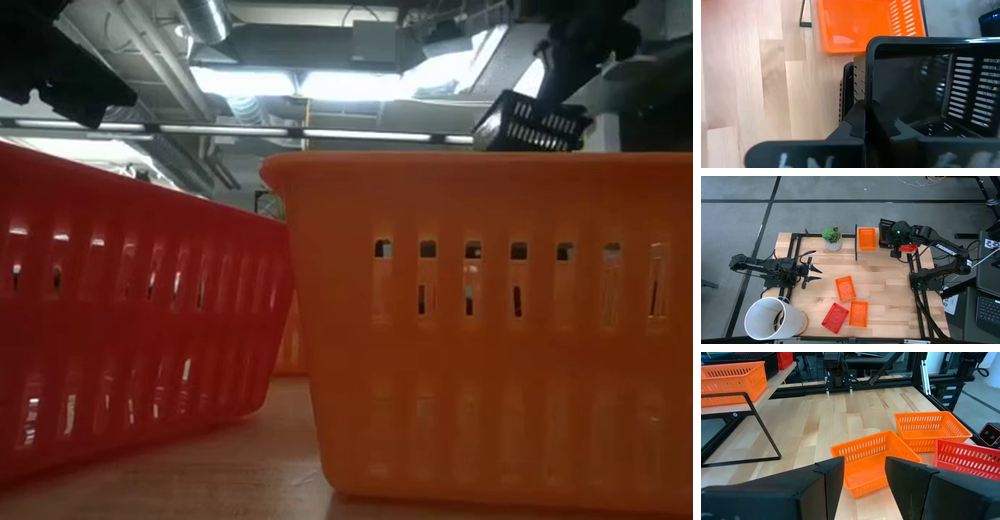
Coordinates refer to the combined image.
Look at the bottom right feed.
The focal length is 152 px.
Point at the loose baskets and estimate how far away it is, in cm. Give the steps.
Position in the image: (873, 461)
Opposite edges: (867, 436), (887, 485)
Size in the image = √((887 − 867)² + (485 − 436)²) = 53 px
Real size ≈ 11.8 cm
Depth = focal length × real size / size in the image = 152 × 11.8 / 53 = 33.8 cm
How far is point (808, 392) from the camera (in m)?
0.704
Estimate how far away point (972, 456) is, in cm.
31.8
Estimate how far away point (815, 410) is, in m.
0.591
